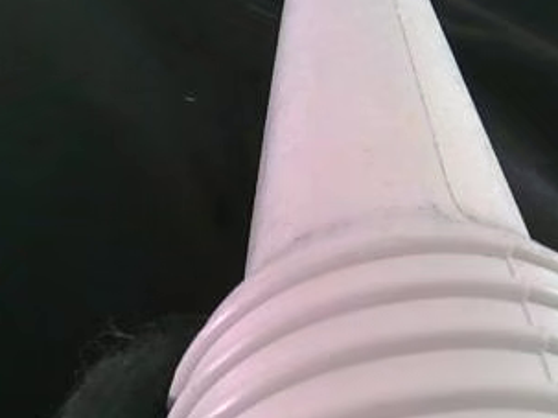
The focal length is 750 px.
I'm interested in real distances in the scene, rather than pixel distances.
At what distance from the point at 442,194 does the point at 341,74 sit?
0.114 feet

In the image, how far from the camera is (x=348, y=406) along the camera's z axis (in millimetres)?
55

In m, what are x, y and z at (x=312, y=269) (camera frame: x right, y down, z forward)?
(0.003, 0.005, 0.066)

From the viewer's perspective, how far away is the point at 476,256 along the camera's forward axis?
6.5cm

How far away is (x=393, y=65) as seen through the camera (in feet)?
0.350

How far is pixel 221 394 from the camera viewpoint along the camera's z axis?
61mm

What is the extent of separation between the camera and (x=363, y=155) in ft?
0.283

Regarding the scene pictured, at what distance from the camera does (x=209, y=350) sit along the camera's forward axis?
68mm

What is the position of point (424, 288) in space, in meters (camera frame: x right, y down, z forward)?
(0.012, 0.007, 0.061)

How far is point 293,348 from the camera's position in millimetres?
59

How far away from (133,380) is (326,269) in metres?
0.023

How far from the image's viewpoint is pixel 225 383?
62 millimetres

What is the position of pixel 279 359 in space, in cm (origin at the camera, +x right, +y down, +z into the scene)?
(0.0, 1.2, 5.9)

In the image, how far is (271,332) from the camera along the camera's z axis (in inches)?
2.47
